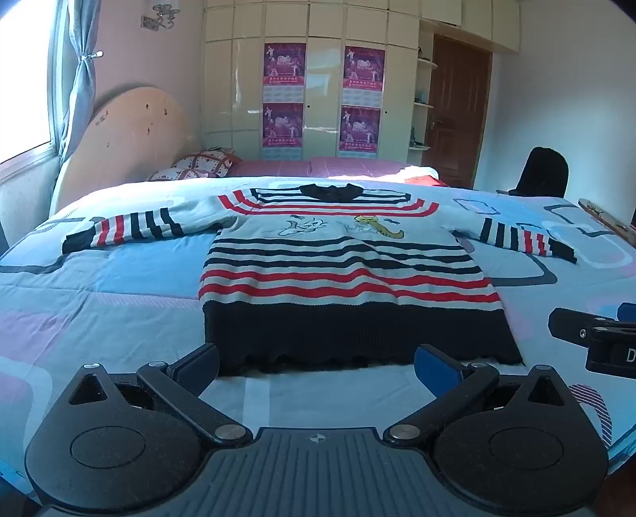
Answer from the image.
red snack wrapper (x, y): Can't see any red snack wrapper
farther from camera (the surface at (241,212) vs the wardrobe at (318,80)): wardrobe at (318,80)
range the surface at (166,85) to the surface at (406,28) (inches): 89.0
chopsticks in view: No
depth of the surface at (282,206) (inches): 25.0
